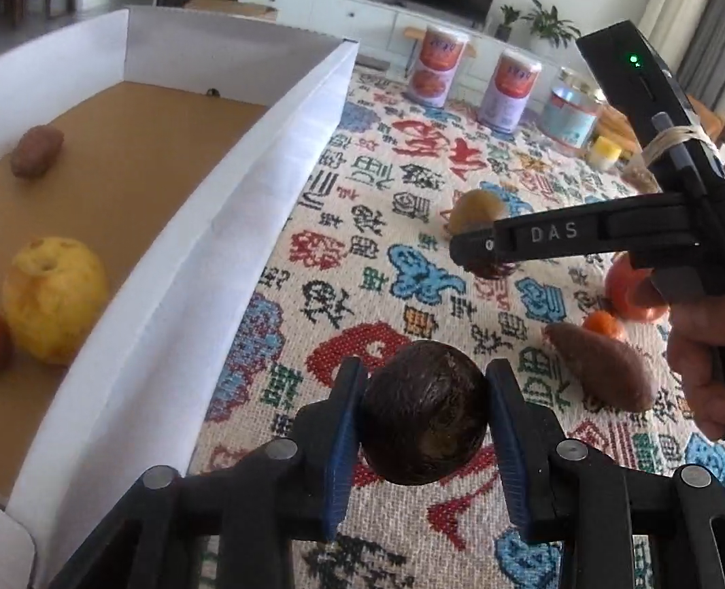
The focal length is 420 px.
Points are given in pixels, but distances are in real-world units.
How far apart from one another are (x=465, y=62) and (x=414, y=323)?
2.83 m

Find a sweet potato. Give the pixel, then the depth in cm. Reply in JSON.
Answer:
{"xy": [602, 377], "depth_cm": 23.3}

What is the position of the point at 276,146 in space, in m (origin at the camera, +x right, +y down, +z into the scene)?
(-0.046, -0.074, 0.203)

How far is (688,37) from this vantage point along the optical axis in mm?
1771

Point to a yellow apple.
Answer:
[55,298]

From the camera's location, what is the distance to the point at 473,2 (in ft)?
7.55

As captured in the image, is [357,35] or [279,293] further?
[357,35]

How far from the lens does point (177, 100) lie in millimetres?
413

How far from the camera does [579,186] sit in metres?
0.50

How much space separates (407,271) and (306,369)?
0.370ft

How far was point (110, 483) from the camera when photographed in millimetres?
93

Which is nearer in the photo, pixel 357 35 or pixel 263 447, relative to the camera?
pixel 263 447

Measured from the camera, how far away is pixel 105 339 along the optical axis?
0.10 metres

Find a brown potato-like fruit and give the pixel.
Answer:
(36,150)

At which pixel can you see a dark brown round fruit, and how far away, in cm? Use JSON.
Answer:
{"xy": [426, 414], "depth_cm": 10.0}

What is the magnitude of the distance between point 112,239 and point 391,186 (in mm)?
247

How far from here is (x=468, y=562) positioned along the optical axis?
163mm

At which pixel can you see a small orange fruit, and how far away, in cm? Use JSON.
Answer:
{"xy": [606, 326], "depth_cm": 26.7}

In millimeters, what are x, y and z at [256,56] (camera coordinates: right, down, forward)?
(-126, -257, 400)

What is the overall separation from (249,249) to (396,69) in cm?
270.7

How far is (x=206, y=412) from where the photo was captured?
194 mm

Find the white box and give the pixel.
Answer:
(266,179)

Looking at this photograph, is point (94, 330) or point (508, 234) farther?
point (508, 234)
